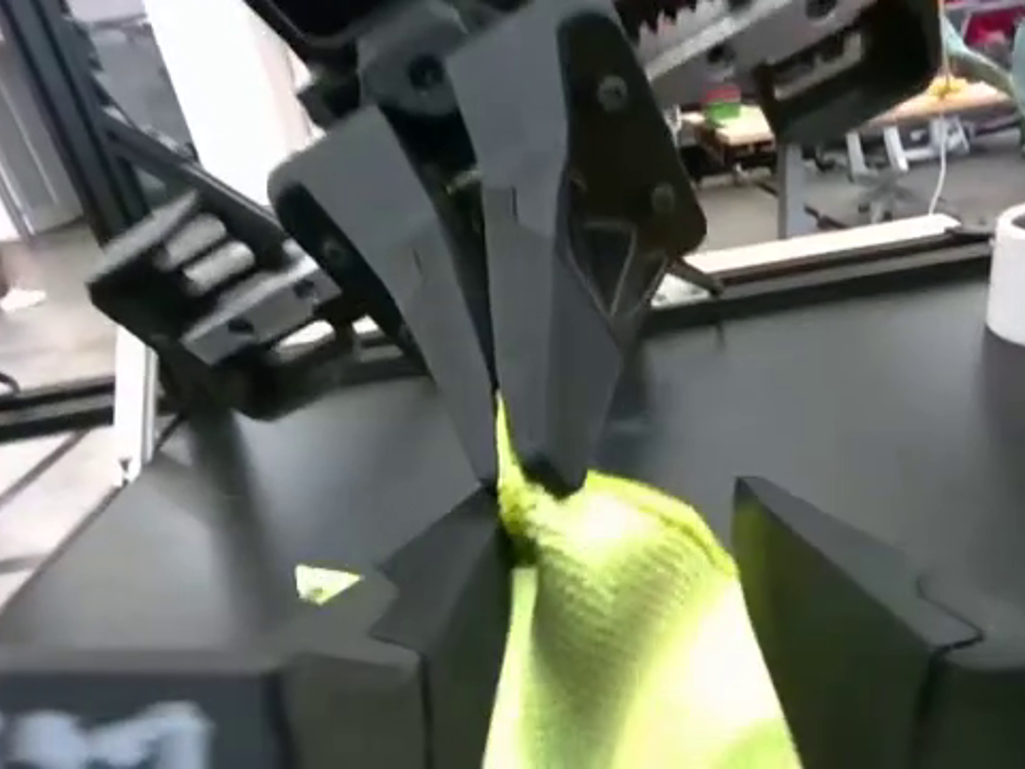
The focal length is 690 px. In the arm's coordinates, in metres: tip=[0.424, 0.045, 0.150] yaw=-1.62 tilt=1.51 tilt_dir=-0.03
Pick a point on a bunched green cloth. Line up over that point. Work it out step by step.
Bunched green cloth: pixel (616, 599)
Going straight down, the gripper lands at: (622, 504)
Gap right in the picture: about -0.002 m
Gap up in the picture: about -0.015 m
Picture right, in the arm's axes = (cos(yaw), sin(yaw)) = (cos(-1.62), sin(-1.62)) = (-0.049, -0.999)
Picture up, in the arm's axes = (-sin(yaw), cos(yaw)) = (0.999, -0.049)
Move = gap right * picture right + gap up * picture up = -0.002 * (-0.049, -0.999) + (-0.015) * (0.999, -0.049) = (-0.015, 0.003) m
Goal = tip + move = (0.424, 0.045) + (-0.015, 0.003) = (0.409, 0.048) m
Distance to move = sqrt((-0.015)^2 + 0.003^2) = 0.015 m
Already lined up (within 0.02 m)? 0.015 < 0.02, so yes
